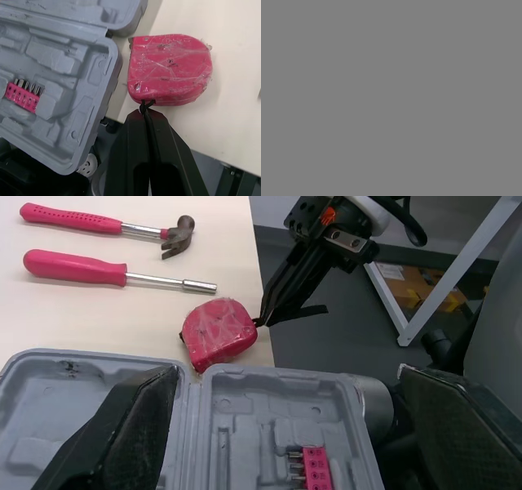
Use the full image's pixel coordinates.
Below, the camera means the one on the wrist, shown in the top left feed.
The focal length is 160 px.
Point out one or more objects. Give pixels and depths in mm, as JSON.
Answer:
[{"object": "red tape measure", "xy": [169, 67], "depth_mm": 105}]

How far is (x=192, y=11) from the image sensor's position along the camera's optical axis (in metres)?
0.14

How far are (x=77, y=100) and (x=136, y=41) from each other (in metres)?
0.08

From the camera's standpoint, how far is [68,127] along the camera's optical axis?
0.500 feet

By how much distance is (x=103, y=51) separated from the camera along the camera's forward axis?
144 mm

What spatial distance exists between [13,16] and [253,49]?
0.23 m

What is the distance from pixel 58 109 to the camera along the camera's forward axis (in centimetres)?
14.4

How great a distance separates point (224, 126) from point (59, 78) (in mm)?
151

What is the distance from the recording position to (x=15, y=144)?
0.483ft

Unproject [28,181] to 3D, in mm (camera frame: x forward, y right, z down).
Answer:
(182, -119, 95)

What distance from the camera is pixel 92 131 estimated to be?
131mm

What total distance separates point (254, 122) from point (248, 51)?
0.05 metres

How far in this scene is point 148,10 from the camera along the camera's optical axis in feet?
0.48

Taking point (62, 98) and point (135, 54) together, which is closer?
point (135, 54)

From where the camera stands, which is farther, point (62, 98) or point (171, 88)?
point (62, 98)

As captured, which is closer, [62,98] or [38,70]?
[62,98]

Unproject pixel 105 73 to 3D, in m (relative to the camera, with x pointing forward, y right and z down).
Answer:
(0.126, -0.020, -0.020)

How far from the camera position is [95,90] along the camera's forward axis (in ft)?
0.48
